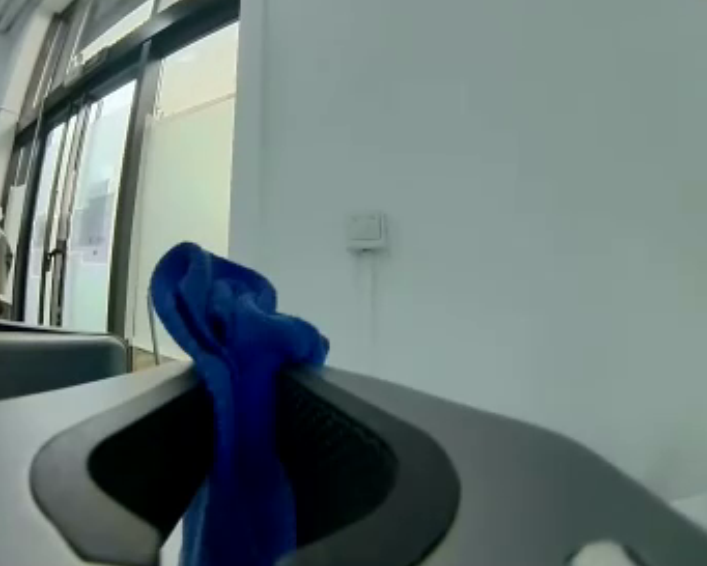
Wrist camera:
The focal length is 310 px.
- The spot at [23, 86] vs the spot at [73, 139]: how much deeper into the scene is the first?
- ~26.7 cm.
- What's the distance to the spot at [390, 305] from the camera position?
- ~69.6 cm.
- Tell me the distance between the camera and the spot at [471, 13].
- ~60.5 cm.
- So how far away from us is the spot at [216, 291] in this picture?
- ~9.9 cm.
